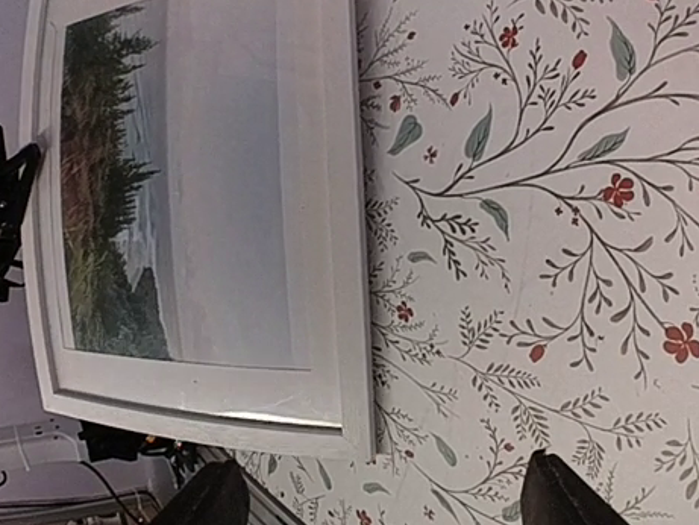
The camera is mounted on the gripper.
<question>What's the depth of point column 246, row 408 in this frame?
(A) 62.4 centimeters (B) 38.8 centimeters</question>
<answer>B</answer>
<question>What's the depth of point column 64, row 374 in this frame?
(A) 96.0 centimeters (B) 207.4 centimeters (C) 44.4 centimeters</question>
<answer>C</answer>
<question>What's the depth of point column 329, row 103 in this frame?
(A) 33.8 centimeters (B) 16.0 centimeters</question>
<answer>A</answer>
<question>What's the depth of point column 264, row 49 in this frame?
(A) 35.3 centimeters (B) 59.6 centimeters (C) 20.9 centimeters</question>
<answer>A</answer>
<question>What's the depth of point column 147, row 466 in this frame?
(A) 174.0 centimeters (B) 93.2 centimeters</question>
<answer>B</answer>
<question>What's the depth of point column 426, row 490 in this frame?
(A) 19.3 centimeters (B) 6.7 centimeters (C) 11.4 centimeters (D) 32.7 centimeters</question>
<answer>D</answer>
